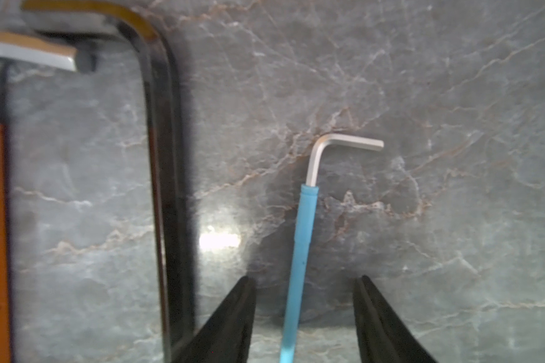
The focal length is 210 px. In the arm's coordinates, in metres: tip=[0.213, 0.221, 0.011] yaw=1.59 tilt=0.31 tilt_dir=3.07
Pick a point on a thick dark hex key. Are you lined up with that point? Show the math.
Thick dark hex key: at (70, 19)
Where the gripper would land: (301, 292)
Offset right in the image ≈ -0.084 m
Offset up in the image ≈ 0.103 m
Image right, in the arm's axes = (cos(yaw), sin(yaw)) = (cos(1.59), sin(1.59)) = (-0.019, 1.000)
Image up, in the arm's axes = (-sin(yaw), cos(yaw)) = (-1.000, -0.019)
Move = offset right * image right + offset up * image up = -0.084 * (-0.019, 1.000) + 0.103 * (-1.000, -0.019) = (-0.101, -0.086) m
Goal = tip + move = (0.213, 0.221) + (-0.101, -0.086) = (0.112, 0.135) m
Length of the move = sqrt((-0.101)^2 + (-0.086)^2) = 0.133 m
Lined up (within 0.02 m)? 0.133 >= 0.02, so no
